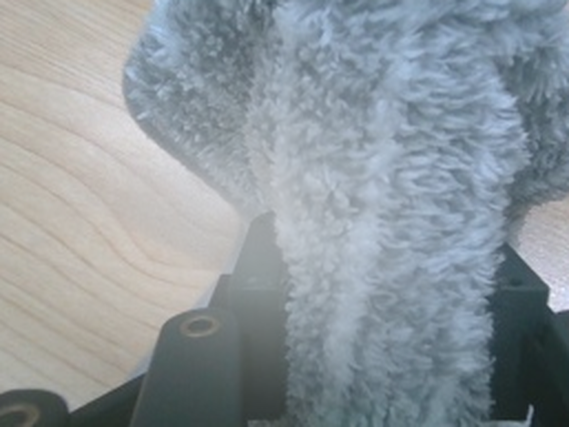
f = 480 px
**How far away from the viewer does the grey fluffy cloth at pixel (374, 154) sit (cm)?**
6.8

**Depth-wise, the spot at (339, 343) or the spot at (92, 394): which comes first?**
spot at (339, 343)

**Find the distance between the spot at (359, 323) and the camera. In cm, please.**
7.1

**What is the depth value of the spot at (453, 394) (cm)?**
7.0

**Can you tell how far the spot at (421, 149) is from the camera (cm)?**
6.7

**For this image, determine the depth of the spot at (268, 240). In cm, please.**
9.0

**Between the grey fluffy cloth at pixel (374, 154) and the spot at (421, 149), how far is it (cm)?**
0.7

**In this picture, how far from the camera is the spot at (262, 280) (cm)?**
7.7

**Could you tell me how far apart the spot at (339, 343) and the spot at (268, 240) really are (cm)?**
2.6

